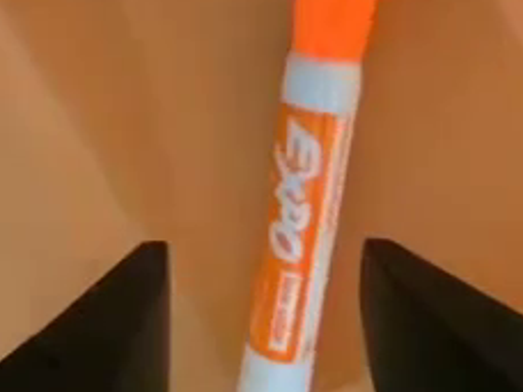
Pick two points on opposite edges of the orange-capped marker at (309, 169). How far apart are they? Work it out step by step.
Physical span ≈ 1.6 cm
Edges: (273, 163), (344, 175)
Span in the image = √((344 - 273)² + (175 - 163)²) = 72 px
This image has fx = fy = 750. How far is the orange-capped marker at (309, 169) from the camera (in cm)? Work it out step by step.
Distance = focal length · physical span / span in the image = 750 · 1.6 / 72 = 16.7 cm
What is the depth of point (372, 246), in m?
0.11
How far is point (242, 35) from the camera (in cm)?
18.0
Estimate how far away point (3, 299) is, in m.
0.23
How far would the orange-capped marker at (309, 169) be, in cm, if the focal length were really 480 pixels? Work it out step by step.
Distance = focal length · physical span / span in the image = 480 · 1.6 / 72 = 10.7 cm
